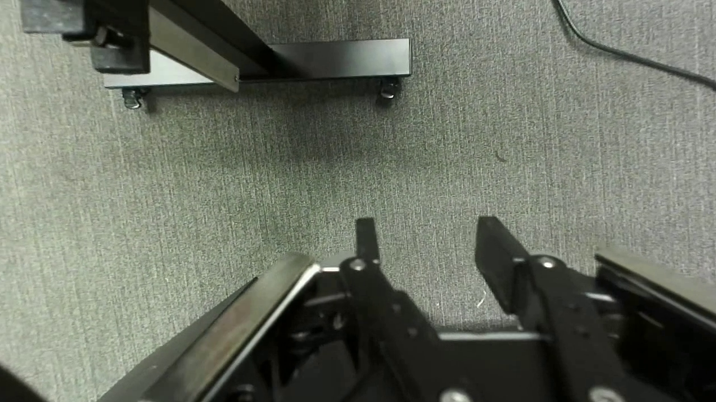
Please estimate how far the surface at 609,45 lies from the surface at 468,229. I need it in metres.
0.478
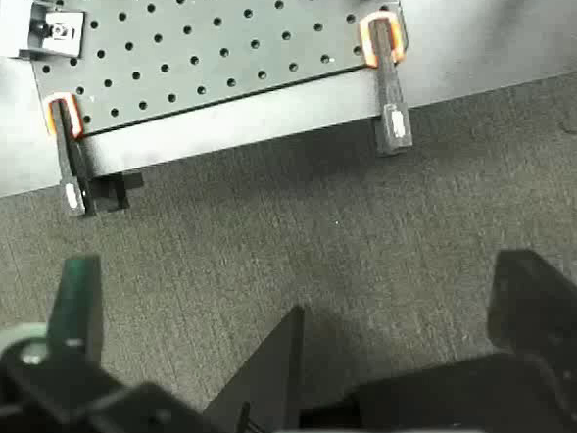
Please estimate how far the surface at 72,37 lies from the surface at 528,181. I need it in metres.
1.029
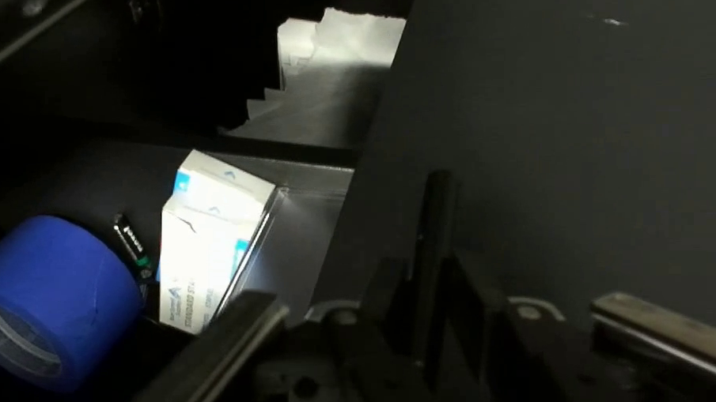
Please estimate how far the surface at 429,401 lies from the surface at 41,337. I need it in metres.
0.429
